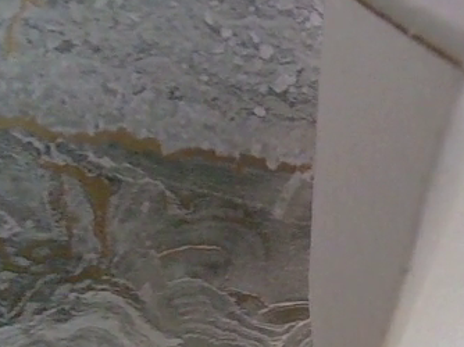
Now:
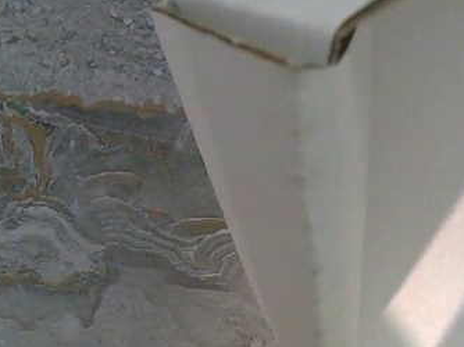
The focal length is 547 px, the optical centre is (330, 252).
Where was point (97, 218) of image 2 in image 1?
[174, 305]
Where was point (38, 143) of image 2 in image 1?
[99, 205]
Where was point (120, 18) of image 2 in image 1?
[216, 28]
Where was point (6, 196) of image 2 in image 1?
[54, 278]
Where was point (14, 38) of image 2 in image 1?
[67, 43]
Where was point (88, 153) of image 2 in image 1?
[165, 220]
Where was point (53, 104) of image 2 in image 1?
[121, 150]
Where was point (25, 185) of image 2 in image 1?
[81, 262]
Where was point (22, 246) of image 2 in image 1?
[77, 343]
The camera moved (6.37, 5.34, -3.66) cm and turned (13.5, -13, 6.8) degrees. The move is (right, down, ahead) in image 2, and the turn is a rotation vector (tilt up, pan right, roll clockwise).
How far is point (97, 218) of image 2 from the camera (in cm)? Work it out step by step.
Same point in image 1: (174, 305)
Lens distortion: small
With the camera's turn undone = (174, 305) rotated by (-13.5, 13, -6.8) degrees = (313, 448)
Parallax in y = 448 - 218 = 230 px
Pixels from centre = 448 - 252 = 196 px
Depth = (focal length · move down - pixels from centre · move ahead) / parallax = (547 · 5.34 - 196 · (-3.66)) / 230 = (2920.98 - (-717.36)) / 230 = 3638.34 / 230 = 15.8 cm
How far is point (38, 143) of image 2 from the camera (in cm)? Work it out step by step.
Same point in image 1: (99, 205)
Lens distortion: small
With the camera's turn undone = (99, 205) rotated by (-13.5, 13, -6.8) degrees = (237, 353)
Parallax in y = 353 - 143 = 210 px
Pixels from centre = 353 - 252 = 101 px
Depth = (focal length · move down - pixels from centre · move ahead) / parallax = (547 · 5.34 - 101 · (-3.66)) / 210 = (2920.98 - (-369.66)) / 210 = 3290.64 / 210 = 15.7 cm
